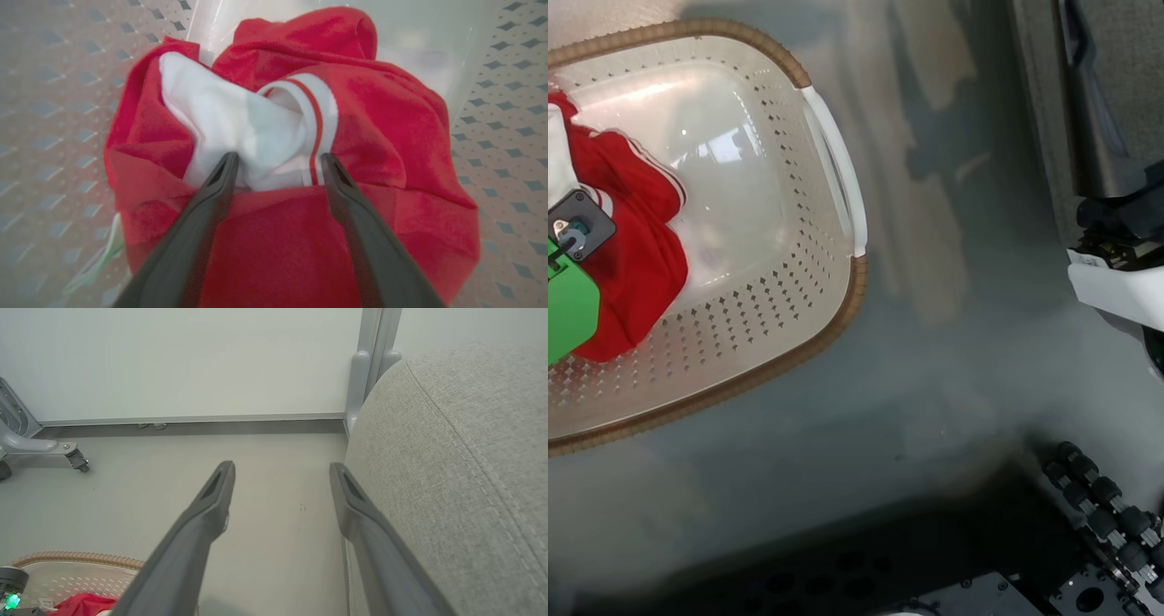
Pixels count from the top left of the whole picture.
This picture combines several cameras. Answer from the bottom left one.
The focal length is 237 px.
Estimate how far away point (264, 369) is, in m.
0.561
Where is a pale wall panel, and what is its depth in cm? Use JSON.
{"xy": [182, 348], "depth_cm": 54.0}
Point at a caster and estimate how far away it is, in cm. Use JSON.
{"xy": [76, 460], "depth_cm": 60.2}
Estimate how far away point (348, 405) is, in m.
0.595
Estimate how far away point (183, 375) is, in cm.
58.3
